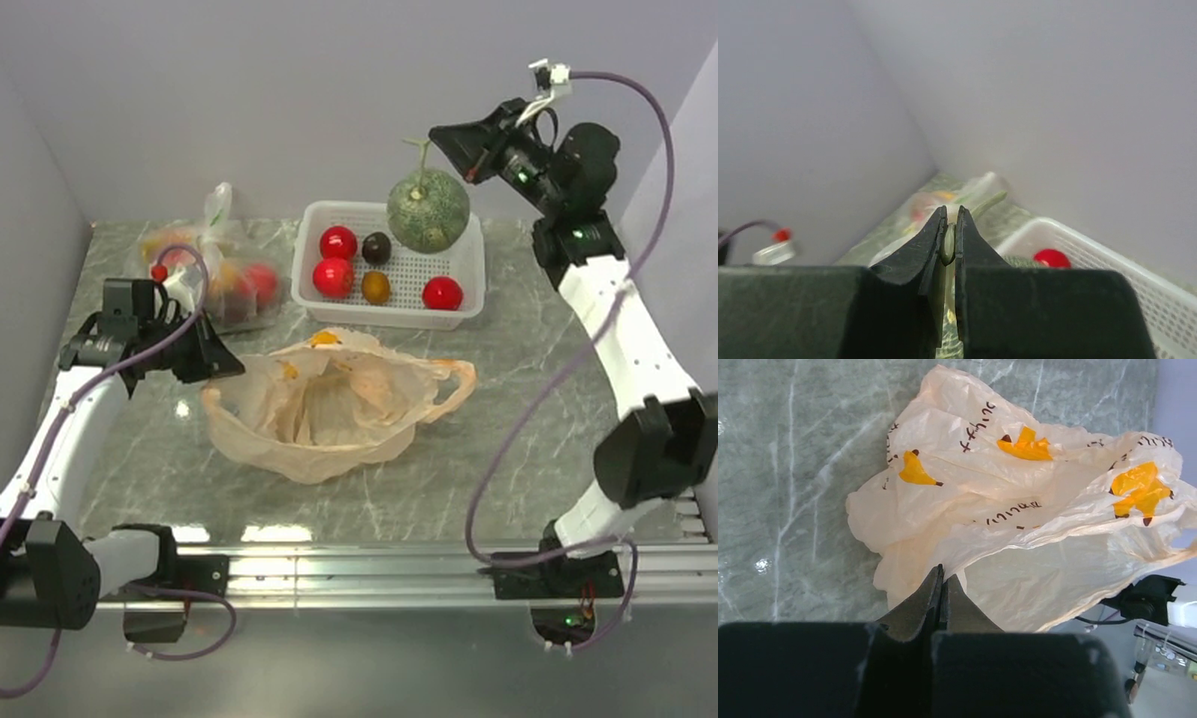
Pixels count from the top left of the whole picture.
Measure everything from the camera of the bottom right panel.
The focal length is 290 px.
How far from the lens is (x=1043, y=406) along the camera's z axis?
1.382ft

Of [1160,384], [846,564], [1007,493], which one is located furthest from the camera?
[1160,384]

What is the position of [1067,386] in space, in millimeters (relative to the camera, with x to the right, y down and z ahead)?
(170, -236, 444)

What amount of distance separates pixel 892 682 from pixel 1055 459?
220mm

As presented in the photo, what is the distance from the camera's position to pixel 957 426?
0.243 m

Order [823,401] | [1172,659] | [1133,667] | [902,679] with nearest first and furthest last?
[902,679] < [823,401] < [1172,659] < [1133,667]

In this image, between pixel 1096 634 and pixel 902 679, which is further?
pixel 1096 634

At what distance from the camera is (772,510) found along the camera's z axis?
0.806 ft

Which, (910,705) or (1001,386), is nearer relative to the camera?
(910,705)

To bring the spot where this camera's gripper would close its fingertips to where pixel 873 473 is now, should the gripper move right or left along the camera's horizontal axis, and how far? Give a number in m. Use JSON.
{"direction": "left", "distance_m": 0.077}

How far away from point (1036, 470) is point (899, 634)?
0.185 metres

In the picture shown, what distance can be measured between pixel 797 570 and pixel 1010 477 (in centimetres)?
20.6

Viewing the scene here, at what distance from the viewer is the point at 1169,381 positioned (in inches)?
25.64

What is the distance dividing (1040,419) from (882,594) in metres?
0.324

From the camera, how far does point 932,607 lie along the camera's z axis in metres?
0.093

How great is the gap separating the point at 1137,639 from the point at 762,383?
1.038 meters

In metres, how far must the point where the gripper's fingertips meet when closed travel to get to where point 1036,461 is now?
0.133

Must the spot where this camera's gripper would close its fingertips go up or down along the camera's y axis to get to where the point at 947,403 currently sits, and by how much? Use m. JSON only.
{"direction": "up", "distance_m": 0.142}

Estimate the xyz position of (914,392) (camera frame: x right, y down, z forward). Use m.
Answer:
(-0.043, -0.153, 0.300)

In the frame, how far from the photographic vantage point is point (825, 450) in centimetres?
26.1

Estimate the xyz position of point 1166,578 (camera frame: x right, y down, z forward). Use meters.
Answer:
(0.385, 0.069, 0.531)

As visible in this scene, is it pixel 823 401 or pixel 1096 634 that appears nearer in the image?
pixel 823 401

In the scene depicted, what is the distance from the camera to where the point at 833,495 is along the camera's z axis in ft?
0.896

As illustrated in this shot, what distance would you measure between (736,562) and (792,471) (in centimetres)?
8.8

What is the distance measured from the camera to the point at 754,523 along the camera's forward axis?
0.787 ft

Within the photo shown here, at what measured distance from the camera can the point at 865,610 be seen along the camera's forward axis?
31.7 centimetres

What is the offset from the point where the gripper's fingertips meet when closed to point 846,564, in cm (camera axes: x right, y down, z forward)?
(-10.5, 0.6, 14.5)
